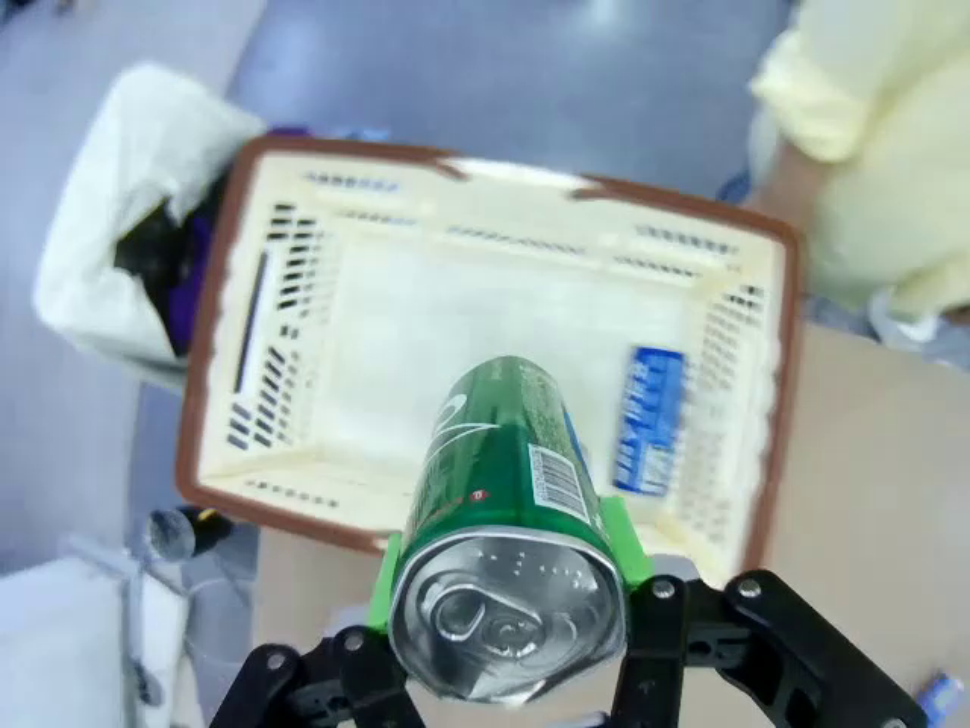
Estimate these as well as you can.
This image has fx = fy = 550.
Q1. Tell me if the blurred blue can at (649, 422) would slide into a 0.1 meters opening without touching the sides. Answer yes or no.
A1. Yes.

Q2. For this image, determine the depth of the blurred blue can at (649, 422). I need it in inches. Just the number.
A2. 18.4

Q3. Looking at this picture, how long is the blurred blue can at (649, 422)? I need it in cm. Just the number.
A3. 12.9

